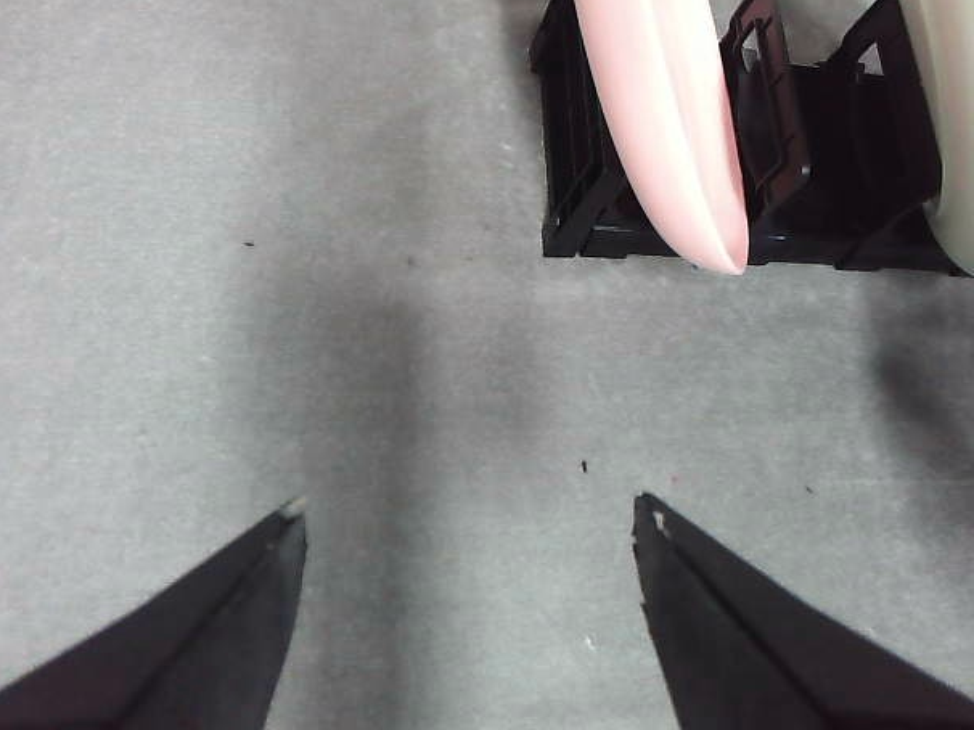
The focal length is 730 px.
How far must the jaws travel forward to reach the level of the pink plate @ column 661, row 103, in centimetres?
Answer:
14.2
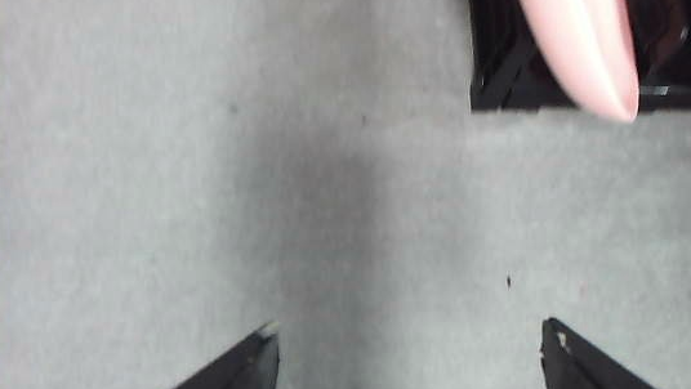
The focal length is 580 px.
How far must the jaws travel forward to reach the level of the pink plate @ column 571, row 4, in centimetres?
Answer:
14.1
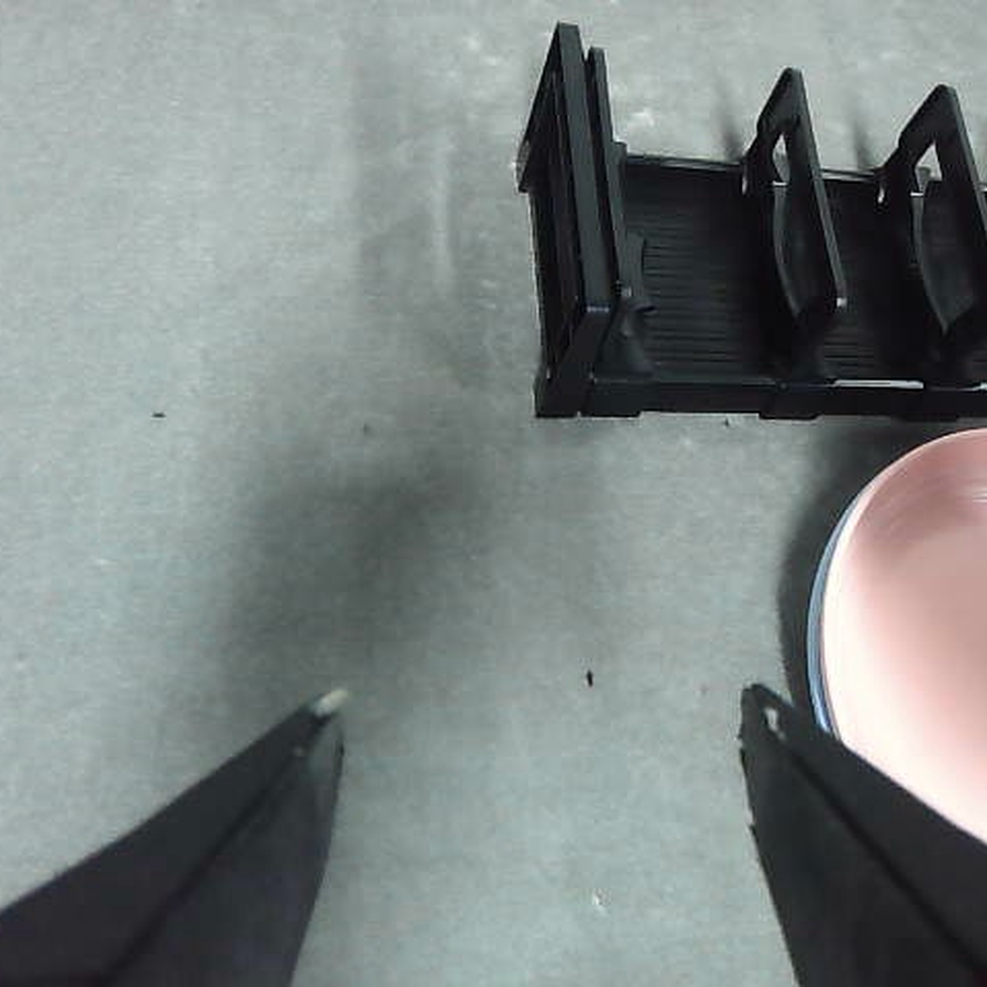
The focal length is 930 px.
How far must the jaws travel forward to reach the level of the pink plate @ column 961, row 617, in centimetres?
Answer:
22.3
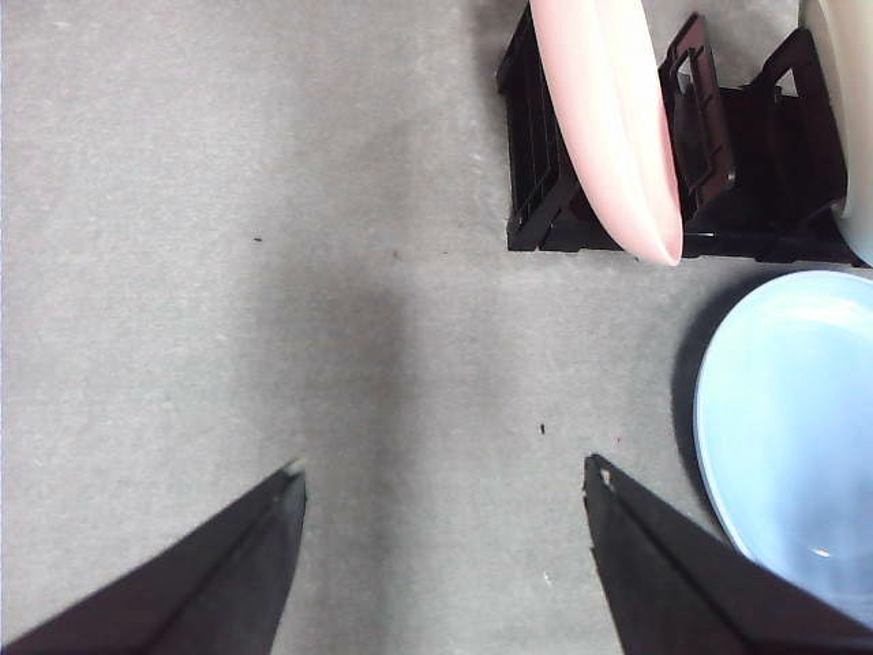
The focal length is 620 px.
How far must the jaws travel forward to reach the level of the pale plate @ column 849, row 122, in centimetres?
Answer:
19.7
